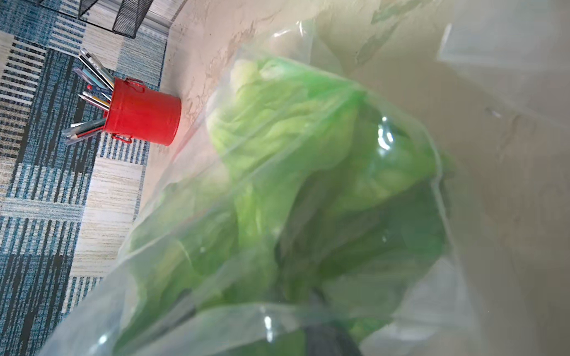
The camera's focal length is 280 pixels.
depth difference (the spot at <11, 100> farther than the spot at <527, 130>)	38.2 centimeters
depth difference (the spot at <154, 2> farther than the spot at <203, 63>)	18.4 centimeters
viewer distance to the spot at <162, 155>	53.5 centimeters
distance between the spot at <11, 100> and the spot at <7, 84>	3.3 centimeters
viewer distance to the spot at <7, 84>	50.9 centimeters
estimated depth of the spot at <2, 258>	51.0 centimeters
